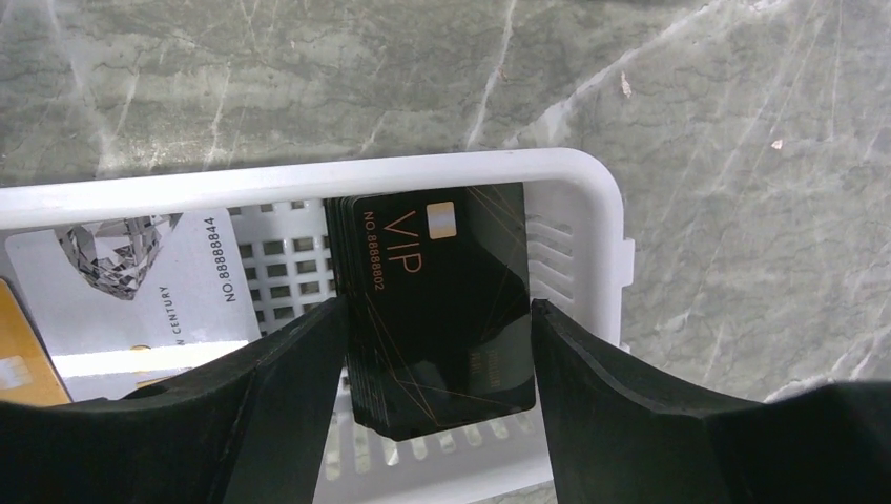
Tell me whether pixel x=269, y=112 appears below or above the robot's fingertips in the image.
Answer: Above.
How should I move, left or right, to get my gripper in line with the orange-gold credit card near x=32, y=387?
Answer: Left.
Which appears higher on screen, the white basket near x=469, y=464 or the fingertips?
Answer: The fingertips.
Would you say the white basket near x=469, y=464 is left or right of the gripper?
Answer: Right.
